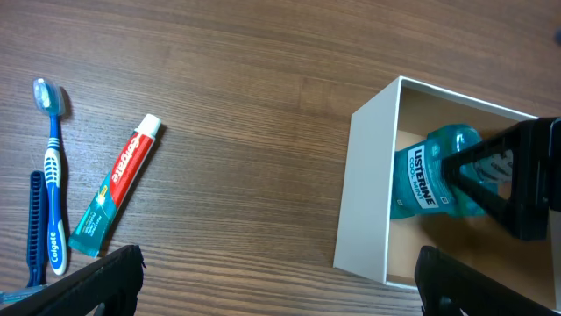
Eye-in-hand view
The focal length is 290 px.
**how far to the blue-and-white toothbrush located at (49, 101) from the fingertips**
302 mm

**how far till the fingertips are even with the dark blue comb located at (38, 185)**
155 mm

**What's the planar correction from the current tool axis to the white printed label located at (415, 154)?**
right: 124 mm, down: 38 mm

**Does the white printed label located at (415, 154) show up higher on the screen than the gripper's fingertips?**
yes

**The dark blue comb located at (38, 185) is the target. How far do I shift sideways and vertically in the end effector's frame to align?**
left: 227 mm, down: 67 mm

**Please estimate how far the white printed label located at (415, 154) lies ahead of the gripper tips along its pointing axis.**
163 mm

